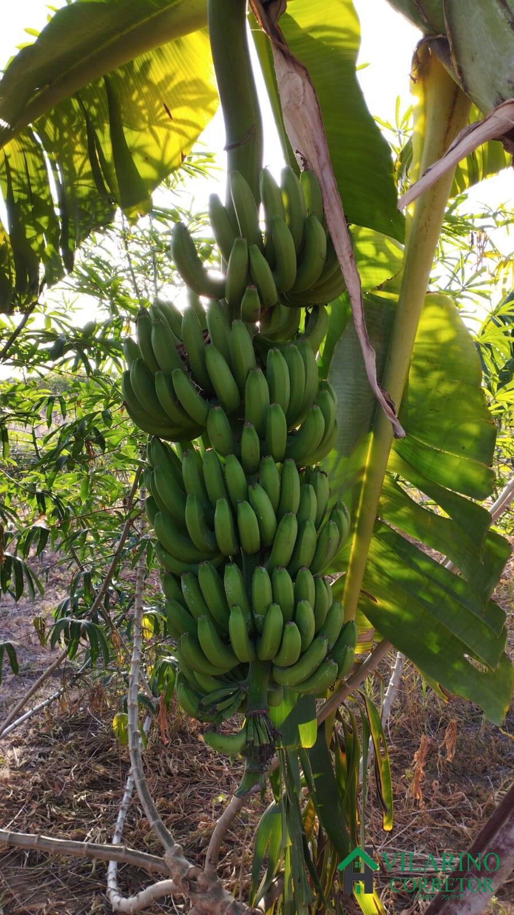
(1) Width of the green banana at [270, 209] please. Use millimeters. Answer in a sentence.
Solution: In reality, the green banana at [270, 209] is 31 mm wide.
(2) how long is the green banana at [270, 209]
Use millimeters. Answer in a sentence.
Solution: Along its longest axis, the green banana at [270, 209] measures 150 mm.
